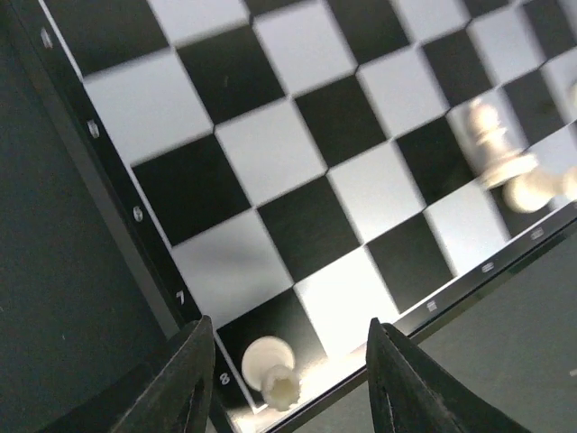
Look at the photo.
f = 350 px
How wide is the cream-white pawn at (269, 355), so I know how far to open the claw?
About 1.7cm, judging by the image.
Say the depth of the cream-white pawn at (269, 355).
It's 11.6cm away.
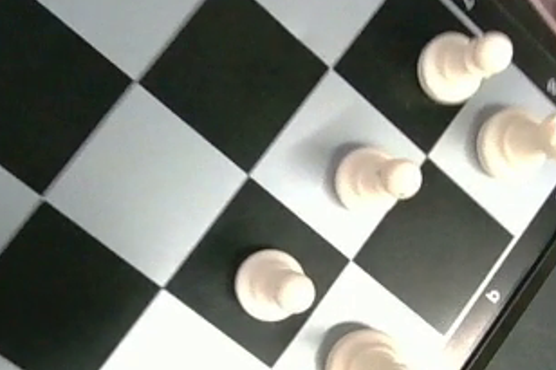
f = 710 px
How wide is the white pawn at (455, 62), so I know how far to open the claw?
About 1.5cm, judging by the image.
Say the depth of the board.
It's 14.4cm away.
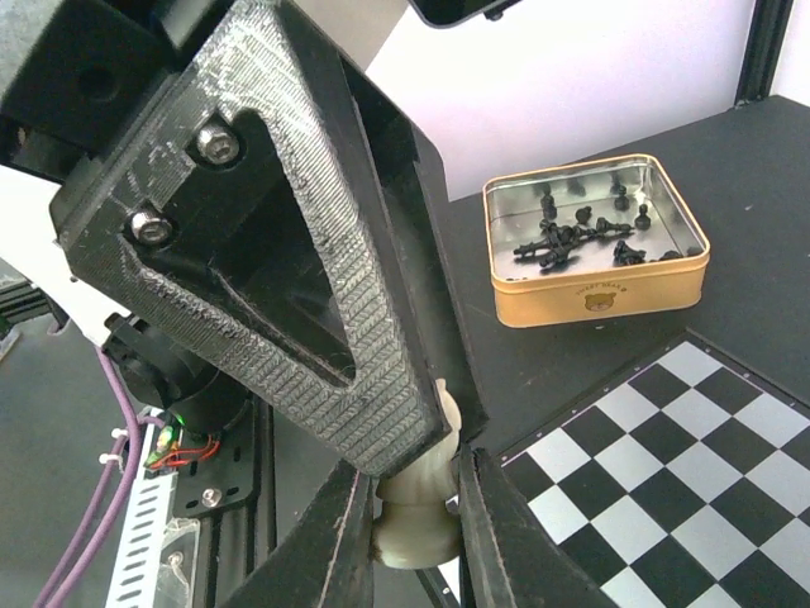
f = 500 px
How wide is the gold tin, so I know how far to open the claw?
About 19.7cm, judging by the image.
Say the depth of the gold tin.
It's 43.0cm away.
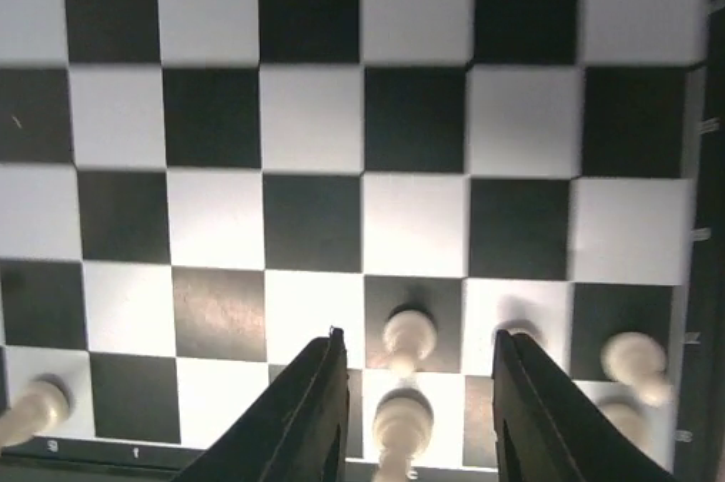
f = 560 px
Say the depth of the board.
It's 16.8cm away.
